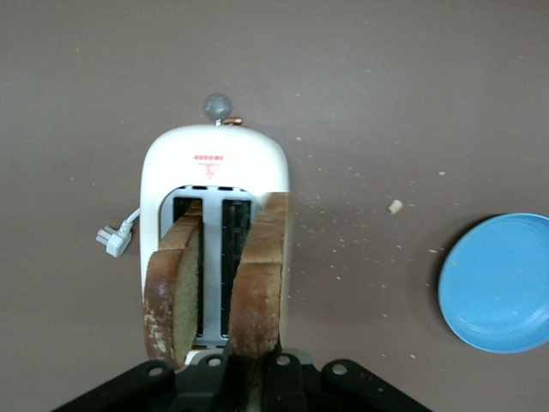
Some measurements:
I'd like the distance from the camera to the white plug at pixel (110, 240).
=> Close to 0.416 m.
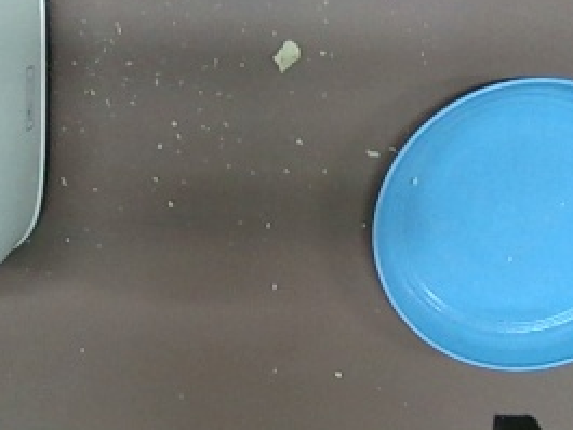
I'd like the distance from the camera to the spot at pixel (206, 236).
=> Close to 0.555 m.
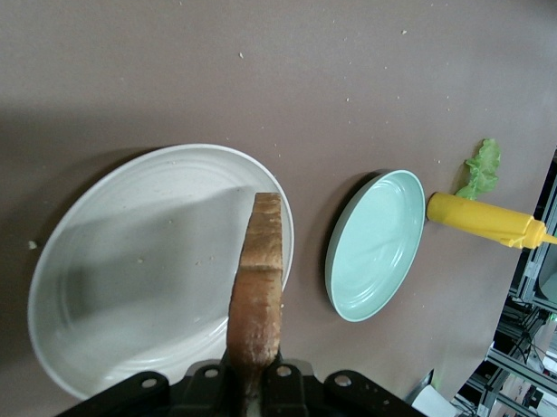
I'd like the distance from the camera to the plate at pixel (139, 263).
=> Close to 0.241 m.
